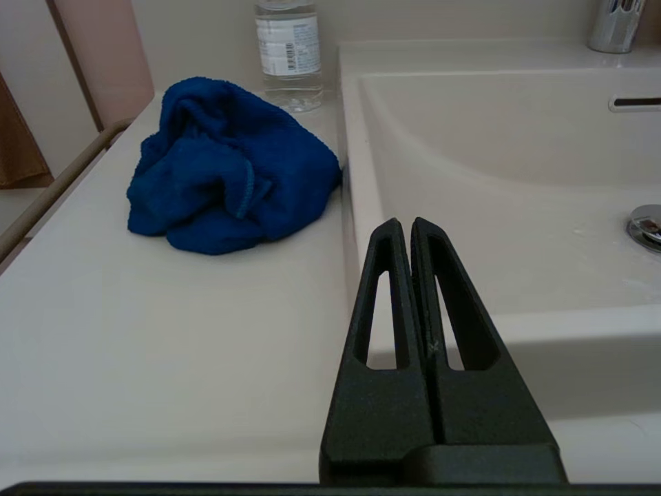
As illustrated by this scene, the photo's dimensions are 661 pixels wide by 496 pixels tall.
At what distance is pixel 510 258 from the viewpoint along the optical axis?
0.380m

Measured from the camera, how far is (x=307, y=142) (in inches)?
12.68

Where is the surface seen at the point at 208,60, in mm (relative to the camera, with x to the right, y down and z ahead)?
(-143, -222, 545)

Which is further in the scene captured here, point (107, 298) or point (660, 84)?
point (660, 84)

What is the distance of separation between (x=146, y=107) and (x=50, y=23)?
12.9 cm

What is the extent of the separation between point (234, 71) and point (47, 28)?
8.13 inches

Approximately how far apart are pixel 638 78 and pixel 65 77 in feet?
2.141

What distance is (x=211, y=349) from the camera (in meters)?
0.247

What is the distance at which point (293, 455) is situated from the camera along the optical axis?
19.5cm

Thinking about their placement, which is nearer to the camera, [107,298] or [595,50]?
[107,298]

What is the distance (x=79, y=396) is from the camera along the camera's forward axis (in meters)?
0.230

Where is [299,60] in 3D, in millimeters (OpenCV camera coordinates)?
(-32, -200, 482)

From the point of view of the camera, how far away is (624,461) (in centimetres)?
18.3

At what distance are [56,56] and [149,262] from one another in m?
0.392

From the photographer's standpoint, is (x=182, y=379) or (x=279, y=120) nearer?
(x=182, y=379)

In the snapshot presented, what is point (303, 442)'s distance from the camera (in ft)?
0.654

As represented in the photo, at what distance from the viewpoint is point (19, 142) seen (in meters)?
0.622
